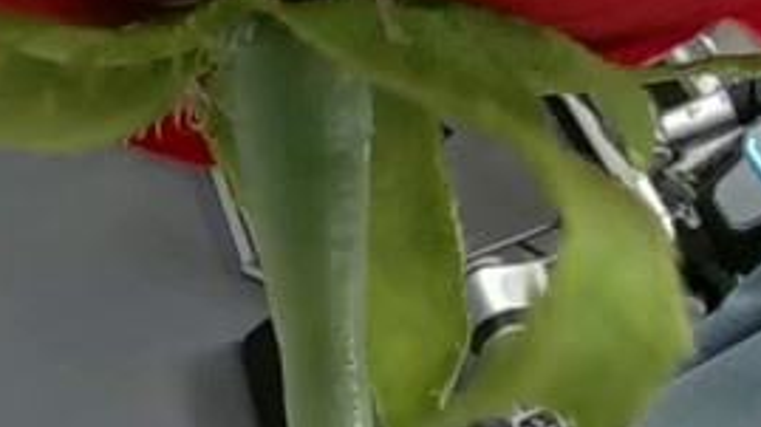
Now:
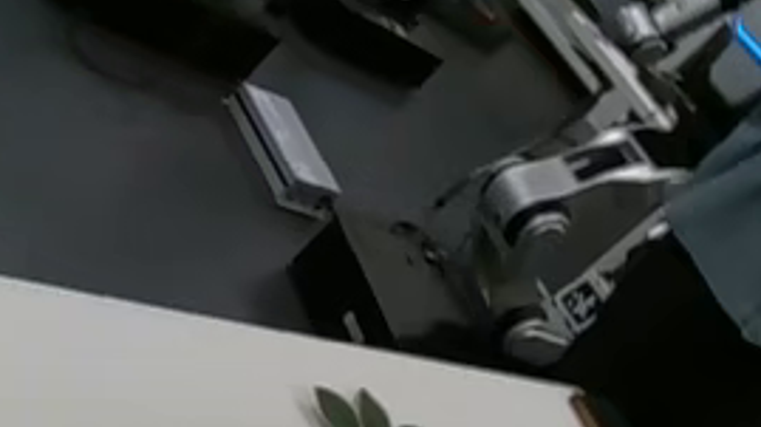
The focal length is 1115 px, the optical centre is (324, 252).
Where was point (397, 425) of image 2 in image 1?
out of view
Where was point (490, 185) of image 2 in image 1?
[466, 284]
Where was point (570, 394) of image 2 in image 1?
out of view
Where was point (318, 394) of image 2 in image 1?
out of view
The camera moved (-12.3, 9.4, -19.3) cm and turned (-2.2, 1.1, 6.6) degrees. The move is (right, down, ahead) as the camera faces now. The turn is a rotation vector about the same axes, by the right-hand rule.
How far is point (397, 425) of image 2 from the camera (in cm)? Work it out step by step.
In image 1: out of view, so can't triangulate
Depth by eye ≈ 84.4 cm
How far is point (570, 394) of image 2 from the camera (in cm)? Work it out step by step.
In image 1: out of view, so can't triangulate
Depth by eye ≈ 113.7 cm
